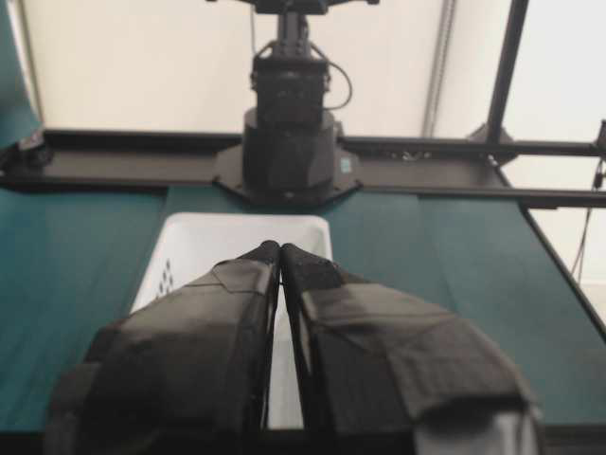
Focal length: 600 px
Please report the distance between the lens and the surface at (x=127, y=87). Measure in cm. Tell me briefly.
I'd estimate 141 centimetres.
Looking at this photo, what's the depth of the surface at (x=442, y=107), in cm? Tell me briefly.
Somewhere near 145 centimetres.
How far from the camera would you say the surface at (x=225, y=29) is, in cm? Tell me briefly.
About 135 centimetres from the camera.
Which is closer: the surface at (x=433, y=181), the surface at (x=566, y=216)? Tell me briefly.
Pretty sure it's the surface at (x=433, y=181).
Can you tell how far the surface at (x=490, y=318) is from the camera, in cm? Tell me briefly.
That's 57 centimetres.
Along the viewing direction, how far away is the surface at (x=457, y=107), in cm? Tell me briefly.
Looks like 146 centimetres.
